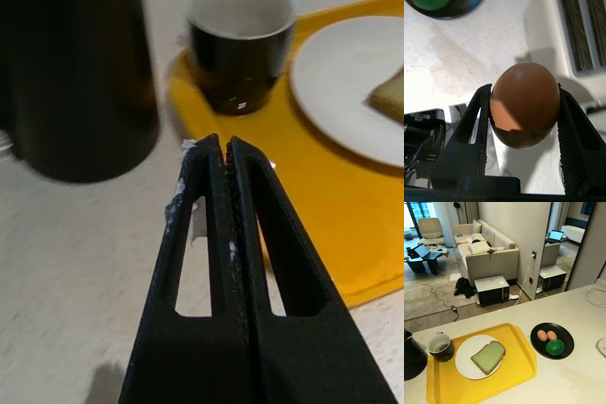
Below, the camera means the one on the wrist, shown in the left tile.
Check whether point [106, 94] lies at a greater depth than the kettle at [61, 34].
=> yep
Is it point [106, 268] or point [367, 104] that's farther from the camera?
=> point [367, 104]
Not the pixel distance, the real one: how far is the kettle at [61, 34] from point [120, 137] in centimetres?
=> approximately 10.5 cm
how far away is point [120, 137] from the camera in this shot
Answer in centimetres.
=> approximately 40.7 cm
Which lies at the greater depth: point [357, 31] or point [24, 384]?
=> point [357, 31]
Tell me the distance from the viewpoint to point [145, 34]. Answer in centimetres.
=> approximately 37.6 cm
